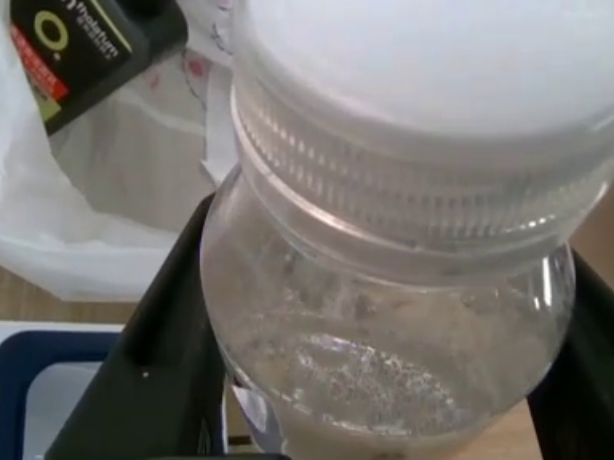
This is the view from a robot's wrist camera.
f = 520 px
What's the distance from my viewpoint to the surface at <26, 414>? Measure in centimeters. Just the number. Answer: 17.5
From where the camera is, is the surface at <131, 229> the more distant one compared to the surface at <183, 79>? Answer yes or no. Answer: No.
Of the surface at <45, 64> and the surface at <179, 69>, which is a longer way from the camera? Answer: surface at <179, 69>
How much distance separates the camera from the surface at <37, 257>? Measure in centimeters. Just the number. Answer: 19.6
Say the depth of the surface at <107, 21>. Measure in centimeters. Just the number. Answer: 20.4
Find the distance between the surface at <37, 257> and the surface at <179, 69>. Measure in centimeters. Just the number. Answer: 21.4
